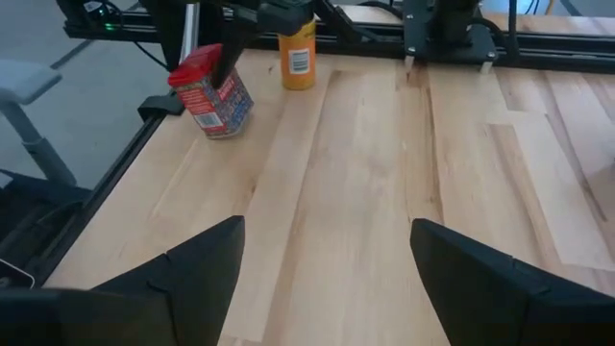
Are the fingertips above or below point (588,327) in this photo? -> above
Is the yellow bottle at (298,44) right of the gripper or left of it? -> left
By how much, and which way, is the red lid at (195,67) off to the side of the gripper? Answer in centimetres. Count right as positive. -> -12.0
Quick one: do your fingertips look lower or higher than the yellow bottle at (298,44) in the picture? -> lower
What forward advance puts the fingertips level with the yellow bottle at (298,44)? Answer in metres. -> 0.314
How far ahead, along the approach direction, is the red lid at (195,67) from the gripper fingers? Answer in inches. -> 9.0
